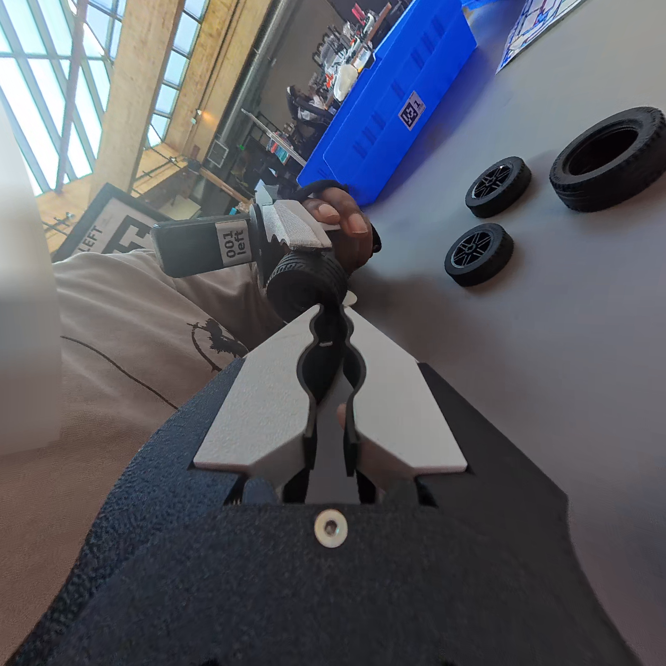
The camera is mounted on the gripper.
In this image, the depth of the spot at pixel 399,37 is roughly 37 cm.
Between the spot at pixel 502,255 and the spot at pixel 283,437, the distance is 18 cm.
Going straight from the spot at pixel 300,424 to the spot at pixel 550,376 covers 12 cm.
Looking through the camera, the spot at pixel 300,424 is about 7 cm away.
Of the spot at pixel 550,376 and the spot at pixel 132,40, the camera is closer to the spot at pixel 550,376.
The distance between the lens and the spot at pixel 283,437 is 7 cm.
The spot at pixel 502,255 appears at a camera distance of 18 cm.
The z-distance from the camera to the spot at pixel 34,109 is 444 cm.
